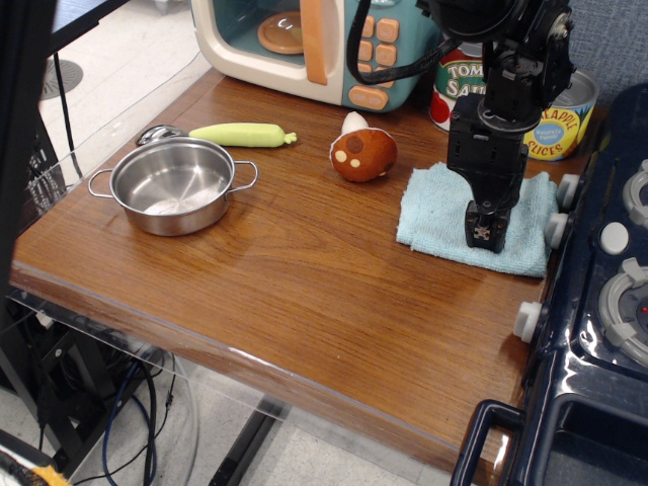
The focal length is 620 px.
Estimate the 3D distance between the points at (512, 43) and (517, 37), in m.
0.004
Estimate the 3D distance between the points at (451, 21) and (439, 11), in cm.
0.8
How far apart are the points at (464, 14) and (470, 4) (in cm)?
2.0
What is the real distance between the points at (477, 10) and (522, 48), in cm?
6.9
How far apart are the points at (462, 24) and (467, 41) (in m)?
0.009
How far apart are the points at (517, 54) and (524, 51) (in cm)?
0.6
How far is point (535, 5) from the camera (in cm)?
31.6
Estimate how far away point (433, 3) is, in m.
0.279
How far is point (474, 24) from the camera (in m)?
0.284
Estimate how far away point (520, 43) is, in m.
0.321
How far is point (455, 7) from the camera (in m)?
0.266
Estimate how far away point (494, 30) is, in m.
0.289
